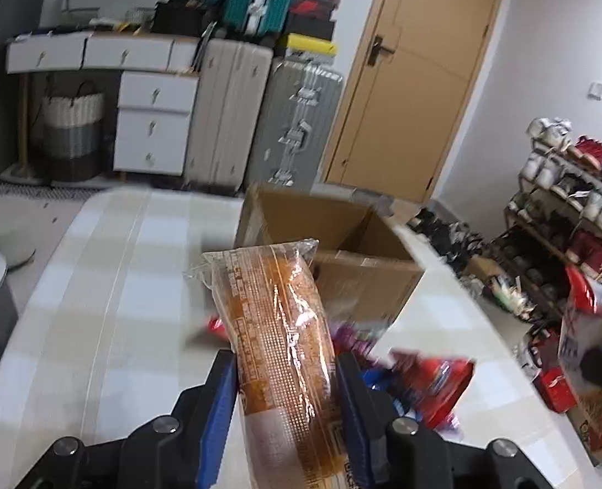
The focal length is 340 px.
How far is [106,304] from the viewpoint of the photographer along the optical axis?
354mm

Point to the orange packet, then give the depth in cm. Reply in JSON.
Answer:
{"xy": [281, 368], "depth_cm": 10.7}

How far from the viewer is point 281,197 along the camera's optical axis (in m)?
0.511

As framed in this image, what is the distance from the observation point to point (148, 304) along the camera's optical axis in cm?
38.3

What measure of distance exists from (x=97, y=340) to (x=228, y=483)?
20.2 cm

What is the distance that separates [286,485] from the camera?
0.090m

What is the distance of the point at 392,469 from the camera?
0.211 ft

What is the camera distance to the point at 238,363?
0.109 metres

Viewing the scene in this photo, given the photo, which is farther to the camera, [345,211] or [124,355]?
[345,211]

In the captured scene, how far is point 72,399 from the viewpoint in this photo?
0.766ft

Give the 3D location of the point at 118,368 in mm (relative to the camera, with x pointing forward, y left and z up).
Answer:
(286, 182, -121)

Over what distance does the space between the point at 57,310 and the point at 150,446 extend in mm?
351

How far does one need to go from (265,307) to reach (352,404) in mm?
46

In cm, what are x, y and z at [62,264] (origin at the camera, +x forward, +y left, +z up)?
(38.2, 32.8, -2.0)

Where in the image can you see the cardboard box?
(339, 253)

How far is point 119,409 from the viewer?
249 mm

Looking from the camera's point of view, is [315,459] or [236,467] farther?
[236,467]

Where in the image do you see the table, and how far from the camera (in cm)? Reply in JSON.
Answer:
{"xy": [102, 313], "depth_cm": 33.9}

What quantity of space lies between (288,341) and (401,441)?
5.4 cm

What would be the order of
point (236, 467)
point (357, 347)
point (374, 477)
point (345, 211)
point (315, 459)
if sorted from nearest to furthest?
1. point (374, 477)
2. point (315, 459)
3. point (236, 467)
4. point (357, 347)
5. point (345, 211)
